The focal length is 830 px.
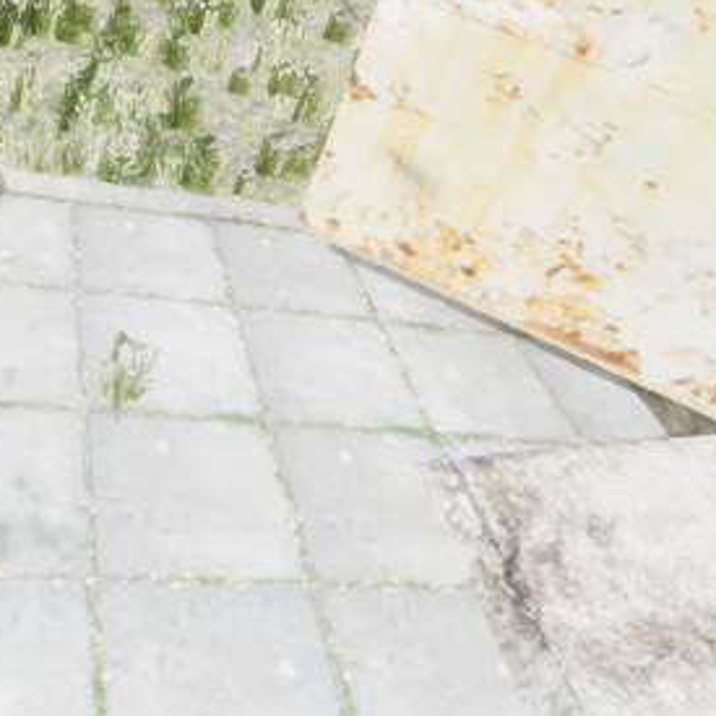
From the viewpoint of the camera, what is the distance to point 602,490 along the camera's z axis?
4.82m

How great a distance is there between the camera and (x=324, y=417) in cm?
472

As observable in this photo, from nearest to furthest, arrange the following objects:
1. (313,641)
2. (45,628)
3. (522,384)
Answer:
(45,628) → (313,641) → (522,384)

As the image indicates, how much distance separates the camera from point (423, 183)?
5001 mm

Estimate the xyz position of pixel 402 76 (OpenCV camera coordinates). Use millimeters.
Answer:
(205, -1572, 4710)

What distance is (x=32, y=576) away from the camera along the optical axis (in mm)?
3282

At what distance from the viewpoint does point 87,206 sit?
5.46m

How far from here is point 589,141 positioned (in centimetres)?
466

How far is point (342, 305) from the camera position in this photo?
564 centimetres

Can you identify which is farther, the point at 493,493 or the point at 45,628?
the point at 493,493

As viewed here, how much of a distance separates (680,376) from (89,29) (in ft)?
19.9

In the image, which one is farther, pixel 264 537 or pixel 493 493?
pixel 493 493

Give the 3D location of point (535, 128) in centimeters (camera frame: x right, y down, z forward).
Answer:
(88, -123, 469)

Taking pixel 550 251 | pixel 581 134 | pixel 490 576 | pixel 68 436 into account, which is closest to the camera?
pixel 68 436

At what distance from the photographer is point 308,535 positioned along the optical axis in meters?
4.05

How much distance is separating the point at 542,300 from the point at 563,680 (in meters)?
2.13

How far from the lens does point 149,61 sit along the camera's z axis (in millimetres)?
7714

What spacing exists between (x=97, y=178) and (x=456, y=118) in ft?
8.61

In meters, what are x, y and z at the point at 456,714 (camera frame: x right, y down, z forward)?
(0.35, 1.43, 3.65)

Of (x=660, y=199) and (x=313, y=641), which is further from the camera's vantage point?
(x=660, y=199)

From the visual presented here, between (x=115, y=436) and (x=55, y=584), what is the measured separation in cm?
91

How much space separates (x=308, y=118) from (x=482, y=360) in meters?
3.26

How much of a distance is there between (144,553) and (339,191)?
2.58 metres
